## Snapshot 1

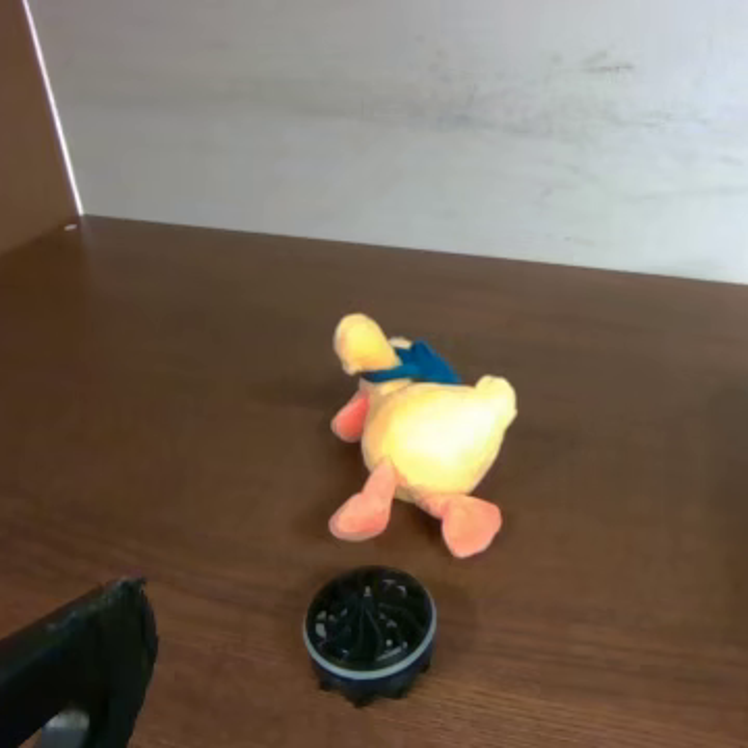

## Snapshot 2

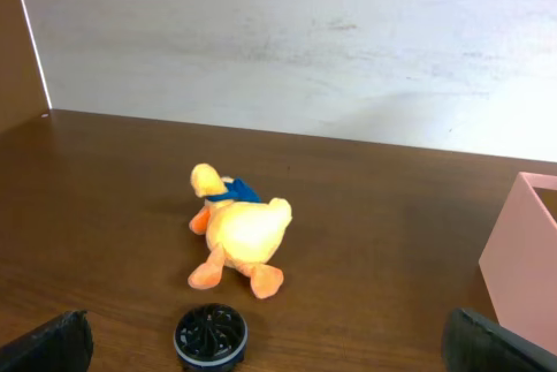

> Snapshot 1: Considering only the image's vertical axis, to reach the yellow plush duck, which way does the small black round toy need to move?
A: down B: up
B
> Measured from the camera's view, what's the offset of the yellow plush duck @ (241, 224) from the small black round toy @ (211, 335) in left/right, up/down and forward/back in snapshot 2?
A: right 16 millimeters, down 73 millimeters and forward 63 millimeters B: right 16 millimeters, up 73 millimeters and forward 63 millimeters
B
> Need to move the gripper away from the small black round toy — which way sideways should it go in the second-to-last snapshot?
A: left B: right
B
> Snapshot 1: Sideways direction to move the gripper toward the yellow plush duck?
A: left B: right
A
